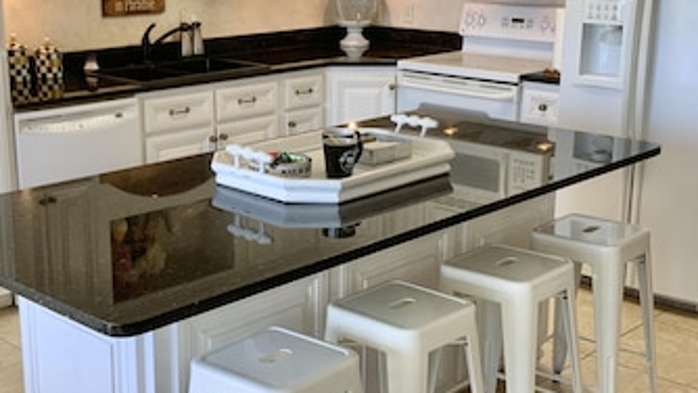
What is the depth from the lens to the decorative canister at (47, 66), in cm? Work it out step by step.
Edge pixels: (46, 39), (49, 99)
Physical size across the view ~ 27.3 cm
Apparent size = sqrt((49 - 46)**2 + (99 - 39)**2) = 60 px
Focal length ~ 1000 px
Distance from the camera = focal length * physical size / apparent size = 1000 * 27.3 / 60 = 455.0 cm
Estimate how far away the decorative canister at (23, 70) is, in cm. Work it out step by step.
Edge pixels: (14, 36), (21, 104)
Physical size across the view ~ 30.5 cm
Apparent size = sqrt((21 - 14)**2 + (104 - 36)**2) = 68 px
Distance from the camera = focal length * physical size / apparent size = 1000 * 30.5 / 68 = 448.5 cm
